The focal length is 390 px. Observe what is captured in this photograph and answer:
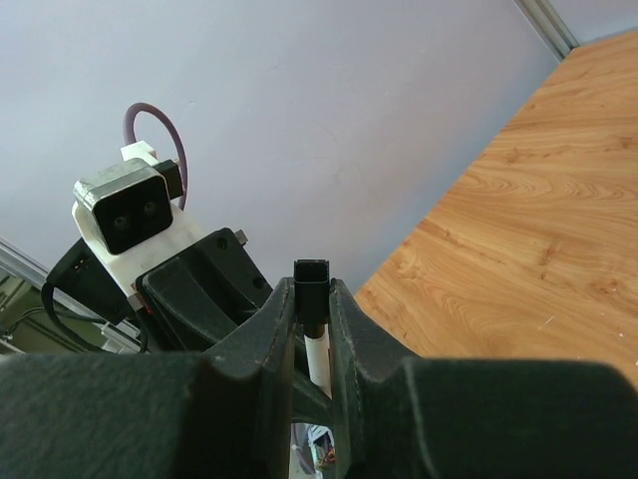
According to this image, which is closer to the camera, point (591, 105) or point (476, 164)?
point (591, 105)

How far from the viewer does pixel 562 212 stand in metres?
0.490

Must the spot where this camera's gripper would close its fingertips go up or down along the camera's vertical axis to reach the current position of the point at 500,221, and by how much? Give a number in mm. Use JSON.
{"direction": "up", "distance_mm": 43}

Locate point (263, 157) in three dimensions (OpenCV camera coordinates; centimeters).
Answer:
(-10.2, -15.4, 75.1)

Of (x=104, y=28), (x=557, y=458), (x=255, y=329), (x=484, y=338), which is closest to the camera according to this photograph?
(x=557, y=458)

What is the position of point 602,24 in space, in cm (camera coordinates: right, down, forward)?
(52.1, -38.6, 69.9)

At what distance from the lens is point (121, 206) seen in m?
0.199

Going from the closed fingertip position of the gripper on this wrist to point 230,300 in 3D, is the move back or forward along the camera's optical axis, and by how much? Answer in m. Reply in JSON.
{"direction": "forward", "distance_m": 0.065}

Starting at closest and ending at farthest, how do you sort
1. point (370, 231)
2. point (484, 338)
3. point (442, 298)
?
point (484, 338), point (442, 298), point (370, 231)

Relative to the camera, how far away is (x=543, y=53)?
0.795 metres

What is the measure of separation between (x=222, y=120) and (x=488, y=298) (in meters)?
0.544

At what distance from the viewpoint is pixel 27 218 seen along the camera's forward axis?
700 millimetres

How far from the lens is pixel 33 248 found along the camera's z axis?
715 millimetres

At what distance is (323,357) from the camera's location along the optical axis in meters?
0.163

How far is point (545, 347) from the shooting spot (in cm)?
38.7

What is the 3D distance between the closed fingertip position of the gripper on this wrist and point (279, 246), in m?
0.654

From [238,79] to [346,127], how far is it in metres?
0.222

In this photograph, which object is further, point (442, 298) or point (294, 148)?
point (294, 148)

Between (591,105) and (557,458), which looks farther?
(591,105)

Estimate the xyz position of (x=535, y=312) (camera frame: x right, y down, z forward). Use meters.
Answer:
(0.242, 0.084, 0.424)

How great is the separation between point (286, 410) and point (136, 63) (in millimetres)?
746

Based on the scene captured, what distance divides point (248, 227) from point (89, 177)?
0.578 metres

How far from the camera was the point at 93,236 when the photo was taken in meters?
0.214

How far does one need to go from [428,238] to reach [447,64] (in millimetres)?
356

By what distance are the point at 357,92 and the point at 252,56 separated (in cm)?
20.7

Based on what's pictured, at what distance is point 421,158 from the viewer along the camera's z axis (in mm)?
805

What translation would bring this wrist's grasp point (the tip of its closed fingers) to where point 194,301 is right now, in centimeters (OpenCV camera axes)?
(-5.6, 1.4, 5.2)
